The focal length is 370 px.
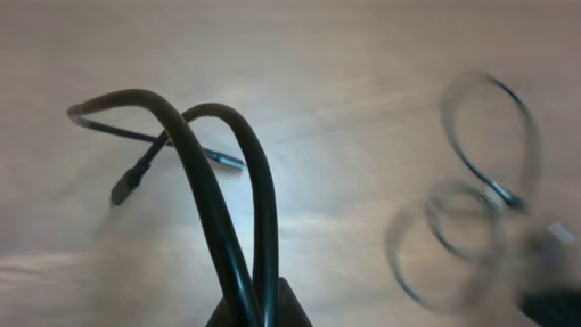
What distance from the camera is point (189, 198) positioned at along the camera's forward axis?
29.9 cm

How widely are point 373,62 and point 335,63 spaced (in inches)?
1.61

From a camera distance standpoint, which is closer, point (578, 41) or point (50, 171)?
point (50, 171)

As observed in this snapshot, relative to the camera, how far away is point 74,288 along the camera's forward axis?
0.263m

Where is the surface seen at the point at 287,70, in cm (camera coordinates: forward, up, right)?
(34.7, 8.7, -0.3)

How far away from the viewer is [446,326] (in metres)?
0.344

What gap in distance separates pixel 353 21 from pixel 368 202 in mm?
183

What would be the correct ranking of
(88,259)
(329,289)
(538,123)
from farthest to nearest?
(538,123) → (329,289) → (88,259)

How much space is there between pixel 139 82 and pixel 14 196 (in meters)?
0.130

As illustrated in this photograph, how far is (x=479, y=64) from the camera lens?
0.414m

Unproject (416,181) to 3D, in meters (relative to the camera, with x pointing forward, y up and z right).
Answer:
(0.363, -0.017, 0.120)

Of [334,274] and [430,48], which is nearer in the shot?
[334,274]

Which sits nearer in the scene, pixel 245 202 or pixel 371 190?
pixel 245 202

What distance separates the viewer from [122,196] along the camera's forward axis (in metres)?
0.284

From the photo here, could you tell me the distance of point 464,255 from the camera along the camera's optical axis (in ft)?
1.191

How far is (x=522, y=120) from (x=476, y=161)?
0.081 m

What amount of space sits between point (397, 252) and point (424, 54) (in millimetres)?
207

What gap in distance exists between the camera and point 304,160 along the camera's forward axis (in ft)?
1.097

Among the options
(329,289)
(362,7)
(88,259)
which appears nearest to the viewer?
(88,259)

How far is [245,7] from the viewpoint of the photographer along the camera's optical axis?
347mm

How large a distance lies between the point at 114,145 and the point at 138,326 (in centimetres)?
14.2

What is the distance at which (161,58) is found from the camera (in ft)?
1.033

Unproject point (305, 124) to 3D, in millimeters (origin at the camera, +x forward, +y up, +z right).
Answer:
(341, 35, 13)
